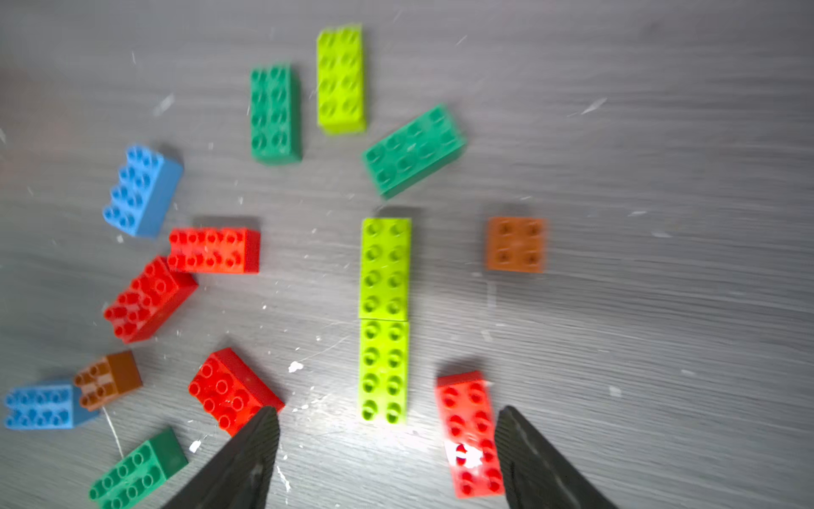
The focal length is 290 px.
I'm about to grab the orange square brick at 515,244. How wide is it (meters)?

0.034 m

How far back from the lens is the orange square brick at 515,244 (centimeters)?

17.6 cm

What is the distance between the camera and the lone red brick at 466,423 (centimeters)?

17.7 cm

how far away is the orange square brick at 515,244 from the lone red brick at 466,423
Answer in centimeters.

10.8 cm

